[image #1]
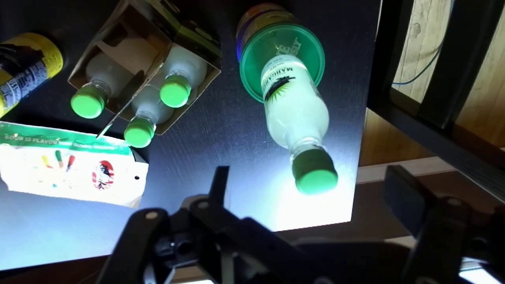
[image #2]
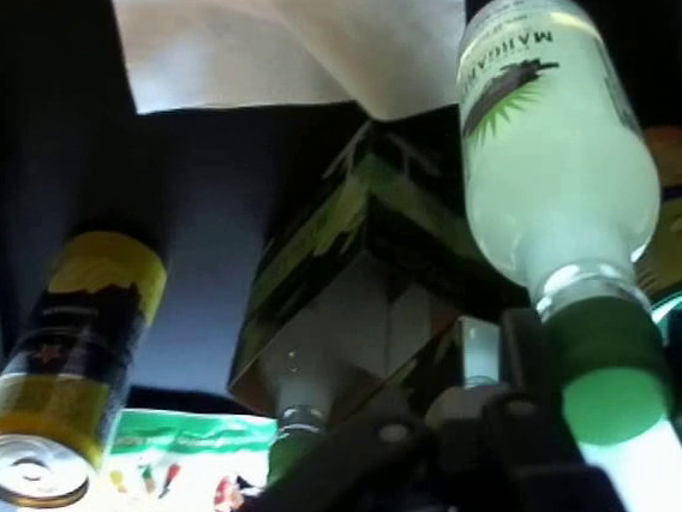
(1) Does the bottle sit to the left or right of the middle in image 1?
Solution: Left.
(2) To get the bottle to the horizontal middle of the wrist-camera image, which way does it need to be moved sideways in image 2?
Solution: Left.
